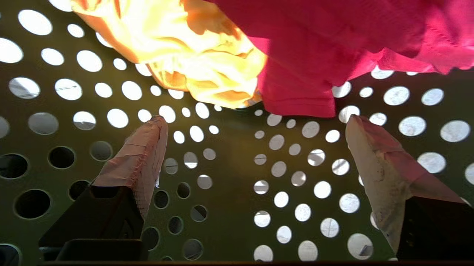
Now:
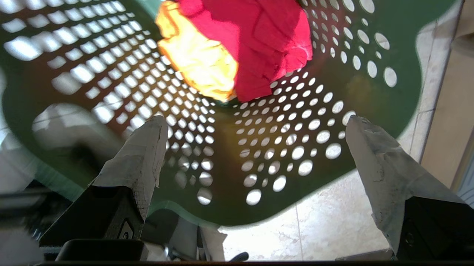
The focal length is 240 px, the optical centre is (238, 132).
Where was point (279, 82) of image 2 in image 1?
[356, 83]
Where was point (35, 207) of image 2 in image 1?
out of view
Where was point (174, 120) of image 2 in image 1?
hidden
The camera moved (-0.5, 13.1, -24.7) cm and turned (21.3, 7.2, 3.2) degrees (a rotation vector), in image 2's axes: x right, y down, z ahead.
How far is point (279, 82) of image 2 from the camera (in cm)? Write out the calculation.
Match in image 1: (356, 83)
Lens distortion: small
Without the rotation = (356, 83) rotated by (-21.3, -7.2, -3.2) degrees = (319, 168)
Shift in y = 168 - 82 = 86 px
Pixels from centre = 168 - 132 = 36 px
Depth = (focal length * move down - pixels from centre * move ahead) / shift = (240 * 13.1 - 36 * (-24.7)) / 86 = (3144 - (-889.2)) / 86 = 4033.2 / 86 = 46.9 cm
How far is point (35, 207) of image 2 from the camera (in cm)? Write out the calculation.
Match in image 1: out of view, so can't triangulate
Depth ≈ 36.5 cm
